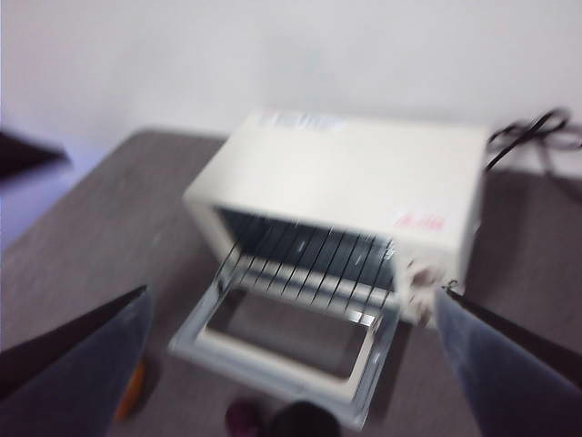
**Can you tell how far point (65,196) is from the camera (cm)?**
Depth: 96.5 centimetres.

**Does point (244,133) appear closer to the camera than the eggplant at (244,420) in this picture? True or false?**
False

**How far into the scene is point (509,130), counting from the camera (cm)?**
I'd say 66.6 centimetres.

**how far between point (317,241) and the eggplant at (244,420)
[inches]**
Just about 11.2 inches.

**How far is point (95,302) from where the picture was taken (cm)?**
The camera is 72.2 centimetres from point (95,302).

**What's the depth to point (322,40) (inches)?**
Roughly 28.6 inches from the viewpoint.

